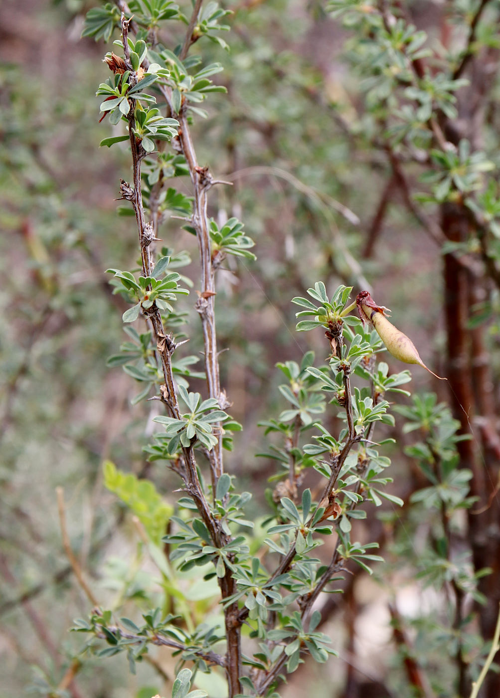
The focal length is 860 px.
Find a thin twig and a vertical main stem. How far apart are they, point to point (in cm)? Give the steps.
Thin twig: pixel (68, 549), depth ≈ 35.8 cm
Vertical main stem: pixel (207, 284), depth ≈ 27.2 cm
Offset across the image ≈ 12.1 cm
Depth offset = 35.8 - 27.2 = 8.6 cm
Distance = sqrt(offset across the image^2 + depth offset^2) = sqrt(12.1^2 + 8.6^2) = 14.8 cm
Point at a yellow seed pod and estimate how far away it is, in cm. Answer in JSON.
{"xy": [389, 332], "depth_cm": 23.6}
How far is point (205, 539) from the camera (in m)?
0.264
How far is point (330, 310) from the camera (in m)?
0.239
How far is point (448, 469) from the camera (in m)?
0.340
